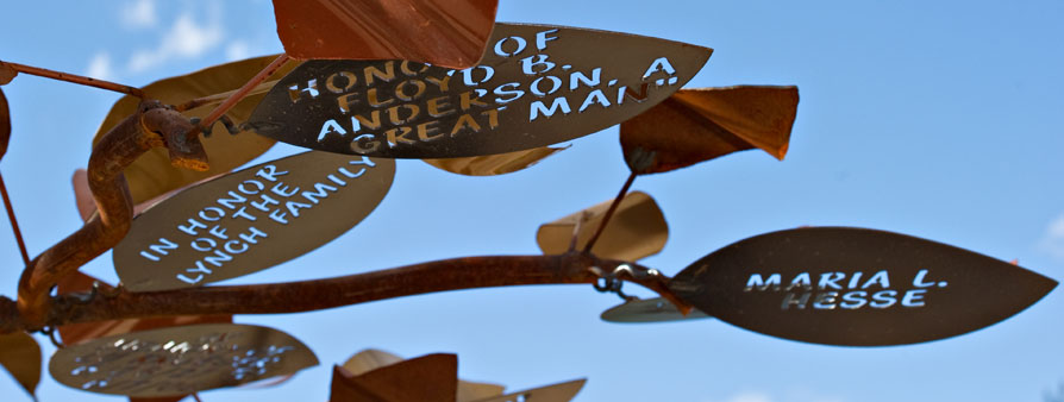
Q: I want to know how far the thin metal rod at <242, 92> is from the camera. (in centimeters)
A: about 58.0 centimeters
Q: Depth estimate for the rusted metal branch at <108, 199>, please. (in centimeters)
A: about 67.4 centimeters
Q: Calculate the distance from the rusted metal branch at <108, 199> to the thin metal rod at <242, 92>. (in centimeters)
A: about 12.1 centimeters
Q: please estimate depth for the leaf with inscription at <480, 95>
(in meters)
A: about 0.595 meters
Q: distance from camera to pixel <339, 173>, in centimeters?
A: about 74.4 centimeters
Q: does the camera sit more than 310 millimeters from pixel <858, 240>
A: yes
